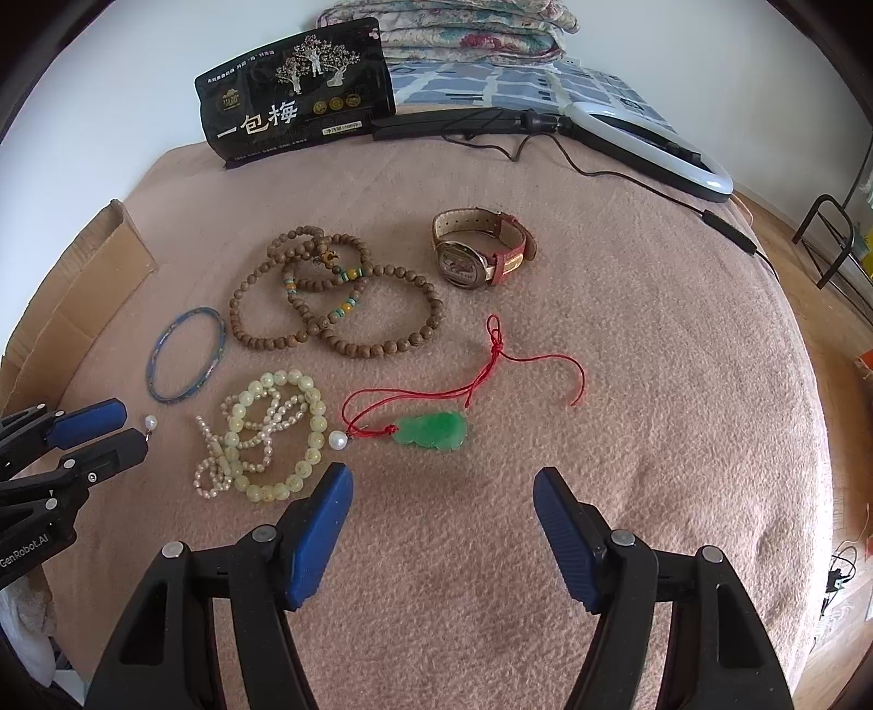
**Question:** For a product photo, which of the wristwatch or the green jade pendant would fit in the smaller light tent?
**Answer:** the green jade pendant

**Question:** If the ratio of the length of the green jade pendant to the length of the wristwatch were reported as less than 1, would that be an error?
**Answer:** no

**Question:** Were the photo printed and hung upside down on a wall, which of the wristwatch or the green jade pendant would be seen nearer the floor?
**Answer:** the wristwatch

